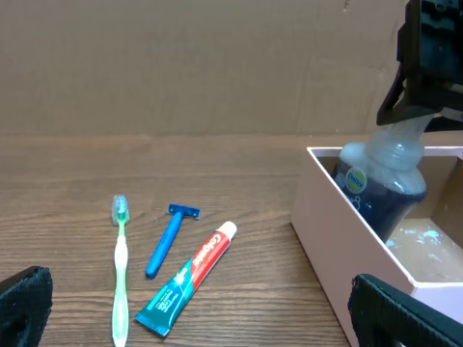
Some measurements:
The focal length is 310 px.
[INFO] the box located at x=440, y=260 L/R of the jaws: right
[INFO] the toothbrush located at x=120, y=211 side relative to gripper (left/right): left
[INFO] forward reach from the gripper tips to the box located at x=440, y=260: 19.0 centimeters
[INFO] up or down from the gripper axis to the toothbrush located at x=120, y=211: down
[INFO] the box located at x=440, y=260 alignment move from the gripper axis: 26.1 centimeters right / 15.8 centimeters down
